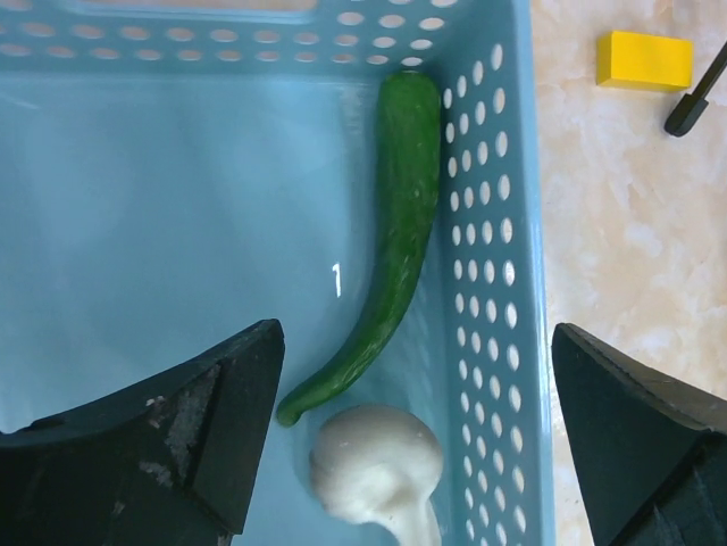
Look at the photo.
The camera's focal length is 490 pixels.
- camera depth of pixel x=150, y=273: 21.7cm.
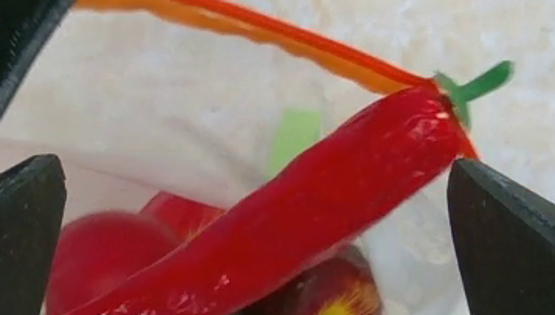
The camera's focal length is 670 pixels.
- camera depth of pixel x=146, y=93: 49.1cm.
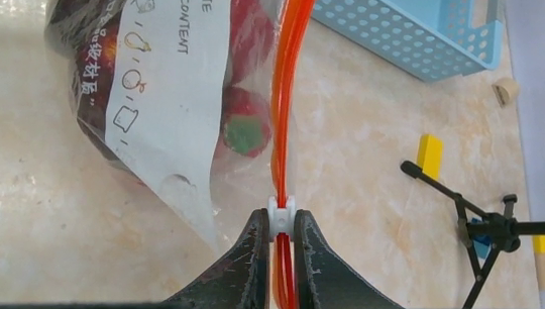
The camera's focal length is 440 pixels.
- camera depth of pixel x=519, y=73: 63.0cm.
